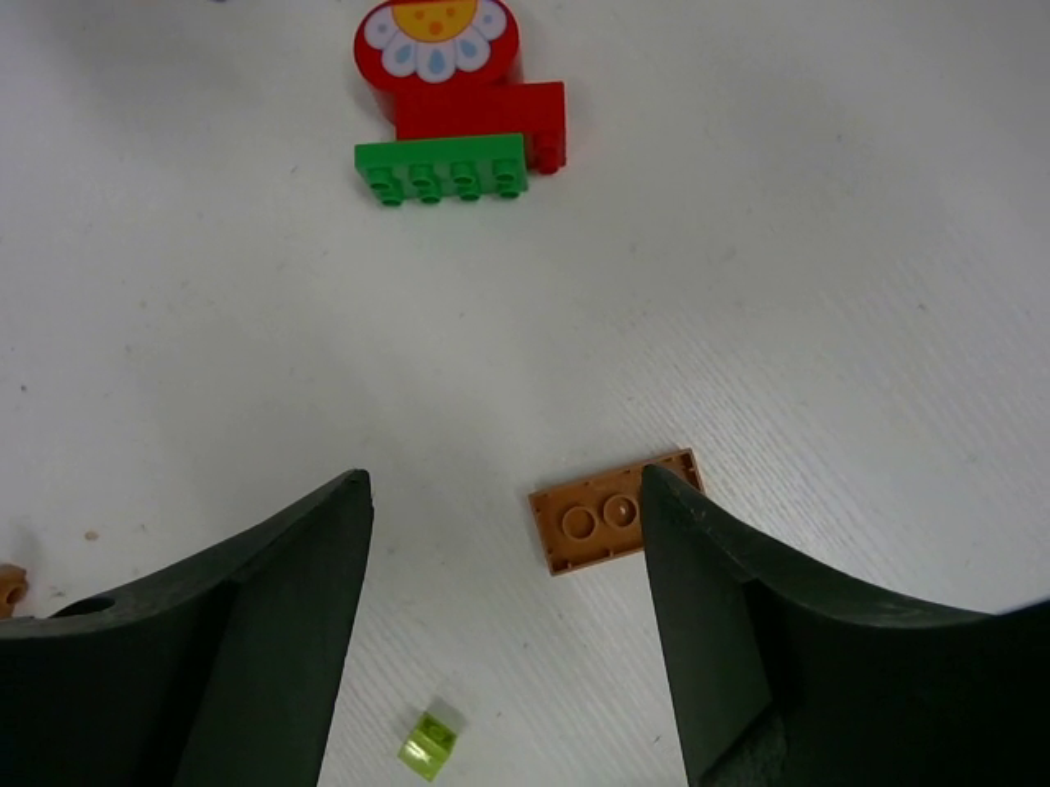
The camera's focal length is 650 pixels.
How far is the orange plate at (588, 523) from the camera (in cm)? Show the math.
Real size ≈ 3.1 cm
Opposite edges: (609, 471), (633, 551)
Apparent size = √((633 − 609)² + (551 − 471)²) = 84 px
Depth = focal length × real size ÷ apparent size = 650 × 3.1 ÷ 84 = 24.0 cm
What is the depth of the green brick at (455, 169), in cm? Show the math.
Real size ≈ 6.3 cm
Opposite edges: (360, 176), (526, 165)
Apparent size = √((526 − 360)² + (176 − 165)²) = 166 px
Depth = focal length × real size ÷ apparent size = 650 × 6.3 ÷ 166 = 24.7 cm
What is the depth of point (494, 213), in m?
0.268
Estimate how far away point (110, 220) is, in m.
0.278
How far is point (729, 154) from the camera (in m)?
0.264
